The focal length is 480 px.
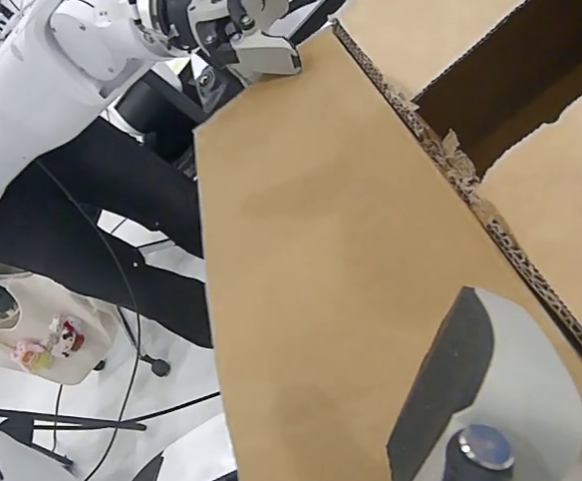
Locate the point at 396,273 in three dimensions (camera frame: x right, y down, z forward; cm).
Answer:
(4.3, 1.5, 20.1)

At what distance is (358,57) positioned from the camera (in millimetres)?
294

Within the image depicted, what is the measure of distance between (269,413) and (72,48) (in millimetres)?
411

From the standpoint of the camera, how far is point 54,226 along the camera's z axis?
2.683ft

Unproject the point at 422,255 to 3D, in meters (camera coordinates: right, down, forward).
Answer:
(0.052, 0.008, 0.198)

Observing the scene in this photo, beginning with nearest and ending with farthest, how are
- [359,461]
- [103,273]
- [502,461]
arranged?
[502,461]
[359,461]
[103,273]

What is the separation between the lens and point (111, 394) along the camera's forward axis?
1.595 metres

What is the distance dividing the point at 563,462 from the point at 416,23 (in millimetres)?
254

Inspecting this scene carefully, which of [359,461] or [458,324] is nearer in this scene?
[458,324]

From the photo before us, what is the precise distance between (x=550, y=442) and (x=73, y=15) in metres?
0.484

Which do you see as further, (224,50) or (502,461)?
(224,50)

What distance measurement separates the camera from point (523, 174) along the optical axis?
0.191 m

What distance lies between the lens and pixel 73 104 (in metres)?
0.487

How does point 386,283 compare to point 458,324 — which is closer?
point 458,324

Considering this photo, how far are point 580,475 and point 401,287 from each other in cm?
16.9

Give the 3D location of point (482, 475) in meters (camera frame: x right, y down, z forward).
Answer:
(0.028, 0.035, 0.072)

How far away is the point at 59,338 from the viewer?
60.38 inches

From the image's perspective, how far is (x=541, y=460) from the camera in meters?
0.080

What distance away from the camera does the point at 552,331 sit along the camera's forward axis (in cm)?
15.6

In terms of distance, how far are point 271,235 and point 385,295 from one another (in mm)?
80

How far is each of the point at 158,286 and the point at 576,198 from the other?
3.039 feet

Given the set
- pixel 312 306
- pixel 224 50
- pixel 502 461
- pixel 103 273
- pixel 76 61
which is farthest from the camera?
pixel 103 273

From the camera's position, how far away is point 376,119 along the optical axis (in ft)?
0.841
